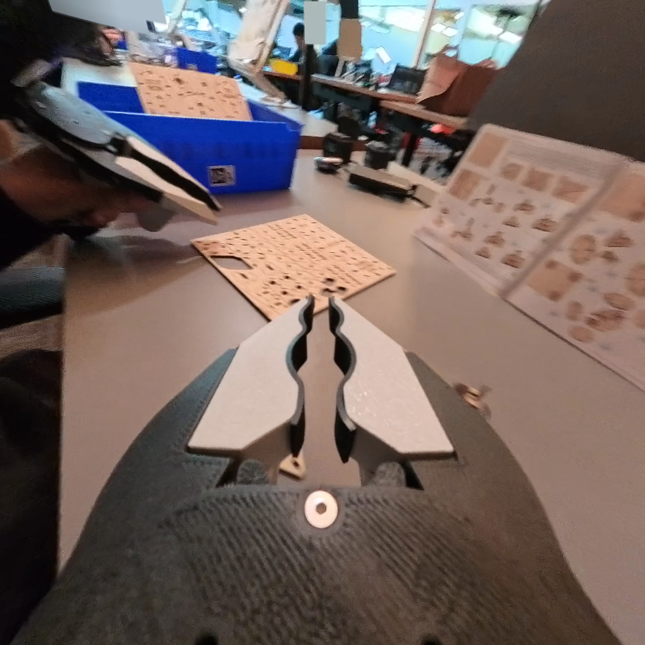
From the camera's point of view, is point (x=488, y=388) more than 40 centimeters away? no
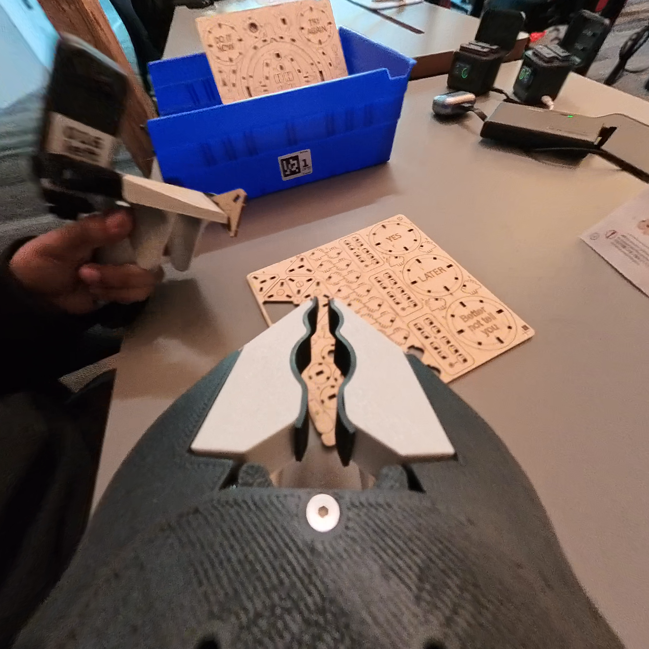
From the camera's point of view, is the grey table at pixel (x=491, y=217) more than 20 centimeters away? yes
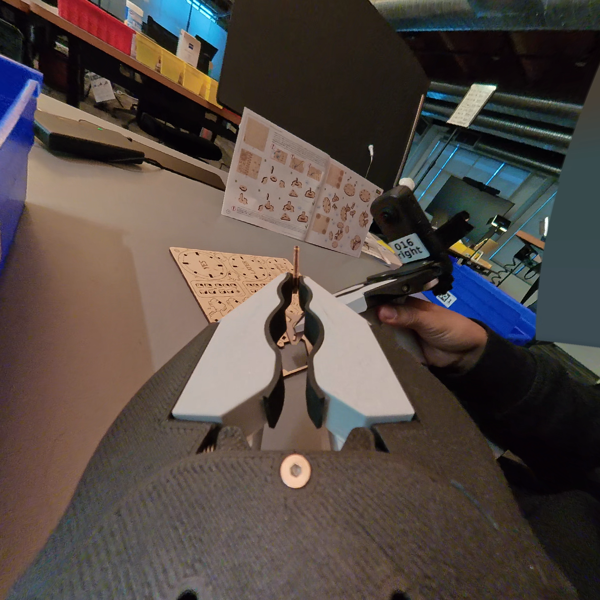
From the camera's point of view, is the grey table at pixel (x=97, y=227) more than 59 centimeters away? no
